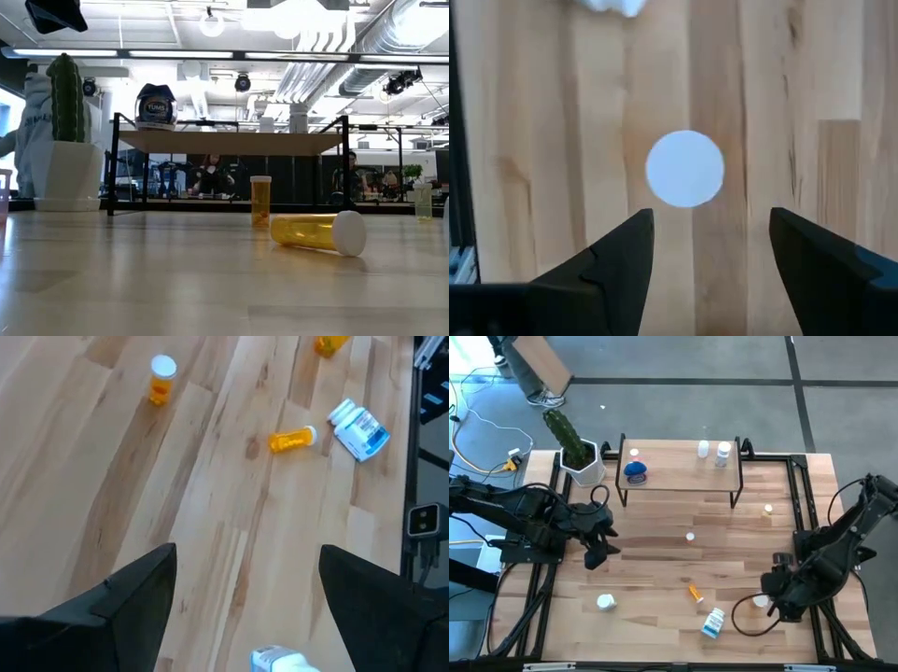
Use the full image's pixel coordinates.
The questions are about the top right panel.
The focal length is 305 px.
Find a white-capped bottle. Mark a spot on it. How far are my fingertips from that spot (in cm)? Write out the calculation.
Where the fingertips would meet: pixel (716, 220), depth ≈ 10.9 cm
White-capped bottle: pixel (683, 168), depth ≈ 17.3 cm
Ahead = object depth − fingertip depth = 17.3 − 10.9 = 6.4 cm
Right of the fingertips ≈ -1.2 cm
Down from the fingertips ≈ -1.9 cm
Distance = √(ahead² + right² + down²) = √(6.4² + (-1.2)² + (-1.9)²) = 6.8 cm
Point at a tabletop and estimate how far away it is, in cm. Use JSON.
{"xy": [831, 85], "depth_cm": 23.2}
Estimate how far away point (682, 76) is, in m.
0.233
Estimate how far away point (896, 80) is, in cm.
23.0
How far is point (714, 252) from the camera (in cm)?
24.9
